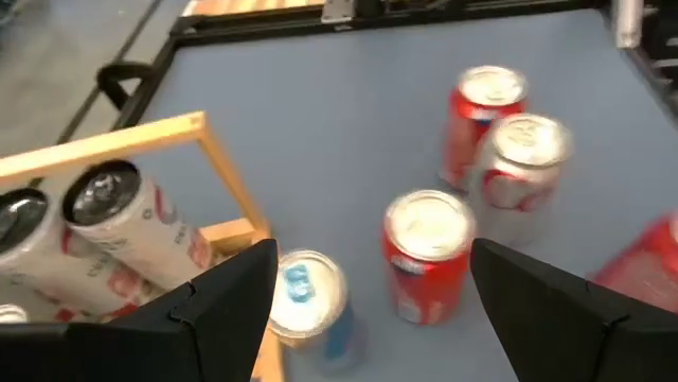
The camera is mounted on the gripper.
Q1. Turning the camera which way, right or left, would succeed in moving the silver can at <525, 149> toward the centre of the frame?
A1. right

Q2. If the blue-tabbed can at <316, 327> were pushed sideways until it fit snugly against the silver can at <525, 149>, which way would it travel in the photo, right or left?
A2. right

